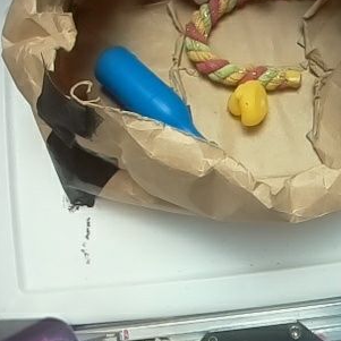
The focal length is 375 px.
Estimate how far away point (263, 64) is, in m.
0.305
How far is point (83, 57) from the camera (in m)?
0.302
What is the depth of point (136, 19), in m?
0.309
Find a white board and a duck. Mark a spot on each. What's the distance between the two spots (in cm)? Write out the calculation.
White board: pixel (244, 249), depth ≈ 30.2 cm
Duck: pixel (248, 103), depth ≈ 28.4 cm
Offset in the image plane ≈ 11.3 cm
Depth offset = 30.2 − 28.4 = 1.8 cm
Distance = √(offset in the image plane² + depth offset²) = √(11.3² + 1.8²) = 11.4 cm
